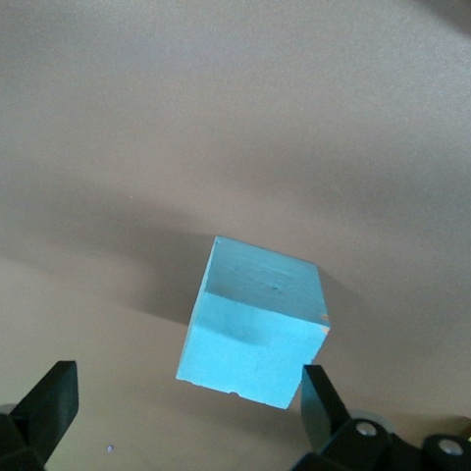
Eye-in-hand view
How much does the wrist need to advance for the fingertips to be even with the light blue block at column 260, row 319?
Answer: Approx. 14 mm.
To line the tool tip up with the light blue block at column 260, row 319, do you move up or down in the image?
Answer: Up.
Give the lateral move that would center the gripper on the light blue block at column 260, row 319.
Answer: Right: 32 mm.
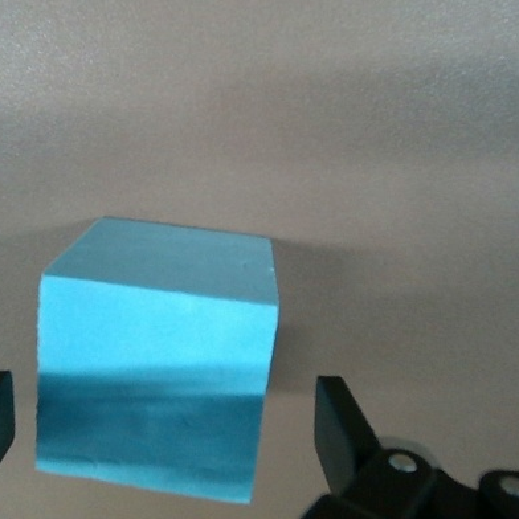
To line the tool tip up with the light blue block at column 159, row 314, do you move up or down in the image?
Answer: Up.
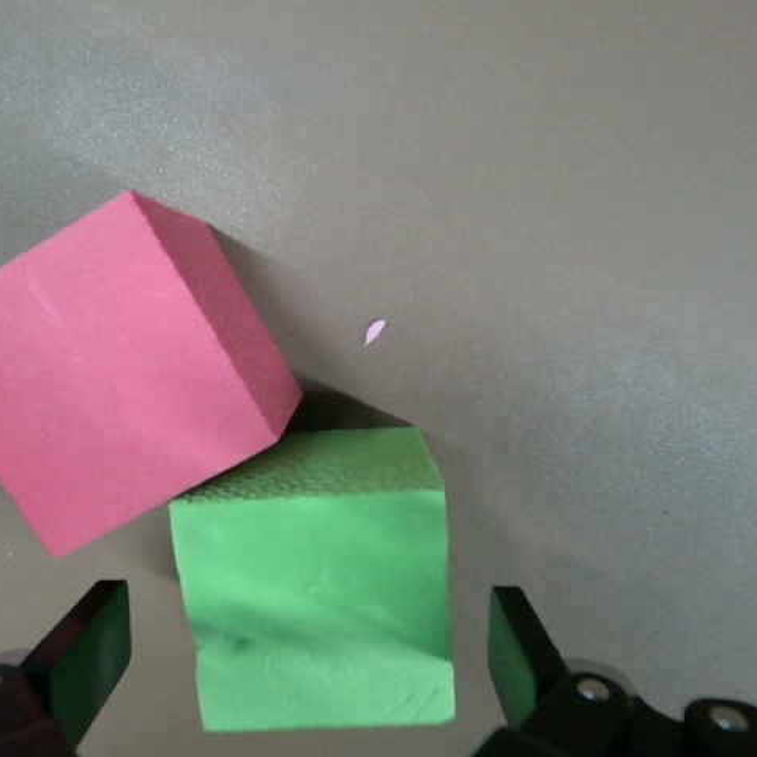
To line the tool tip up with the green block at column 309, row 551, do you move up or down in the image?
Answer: Up.
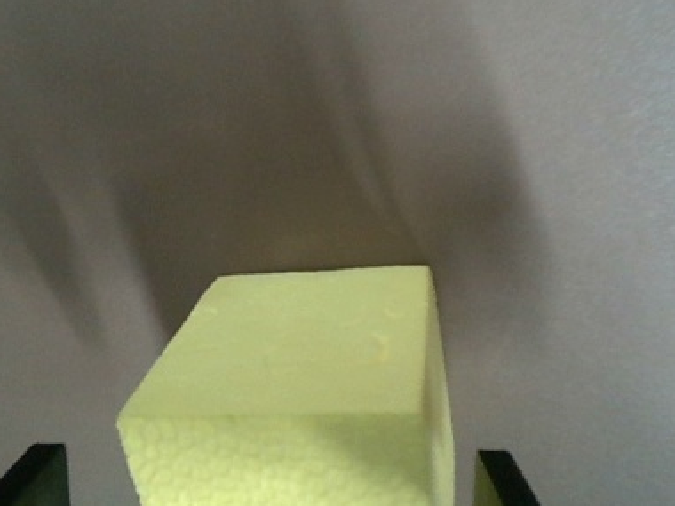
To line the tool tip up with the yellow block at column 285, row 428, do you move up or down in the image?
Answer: Up.
